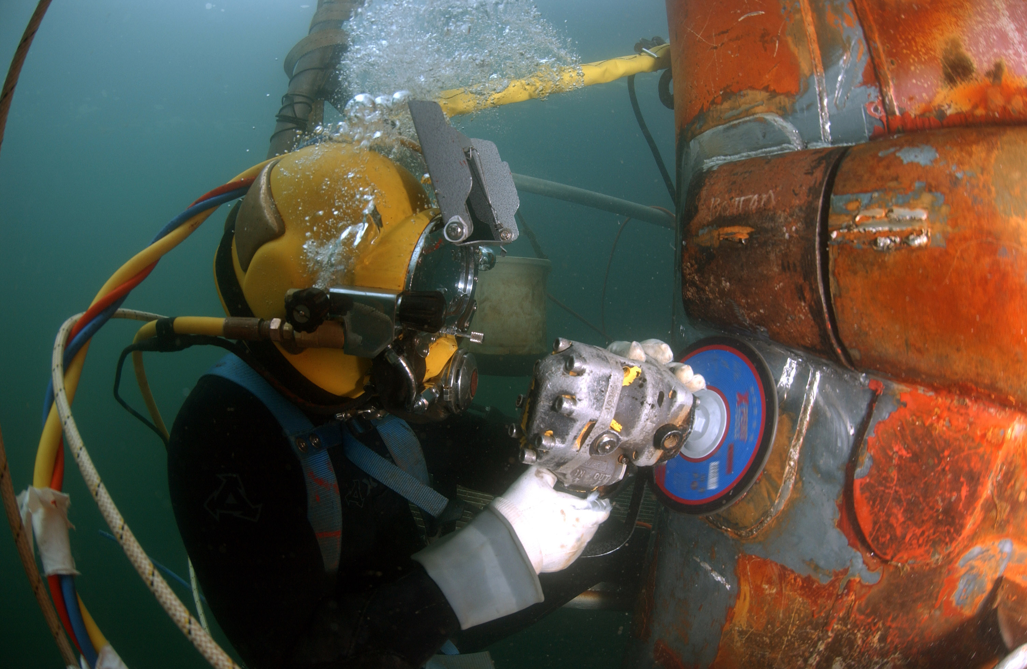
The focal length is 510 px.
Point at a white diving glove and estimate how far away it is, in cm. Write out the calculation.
Position in the image: (510, 547)
Edge pixels: (445, 594), (607, 500)
Apparent span = sqrt((607 - 445)^2 + (594 - 500)^2) = 187 px
Actual span ≈ 21.0 cm
Depth = focal length * actual span / apparent span = 510 * 21.0 / 187 = 57.3 cm
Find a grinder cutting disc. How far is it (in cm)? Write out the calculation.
Position in the image: (721, 429)
Edge pixels: (696, 513), (748, 345)
Apparent span = sqrt((748 - 696)^2 + (513 - 345)^2) = 176 px
Actual span ≈ 20.2 cm
Depth = focal length * actual span / apparent span = 510 * 20.2 / 176 = 58.5 cm
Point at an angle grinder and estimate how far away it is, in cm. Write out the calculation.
Position in the image: (651, 422)
Edge pixels: (524, 413), (772, 428)
Apparent span = sqrt((772 - 524)^2 + (428 - 413)^2) = 248 px
Actual span ≈ 24.5 cm
Depth = focal length * actual span / apparent span = 510 * 24.5 / 248 = 50.4 cm
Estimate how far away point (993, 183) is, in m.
0.391
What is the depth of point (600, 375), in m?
0.453
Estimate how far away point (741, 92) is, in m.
0.599
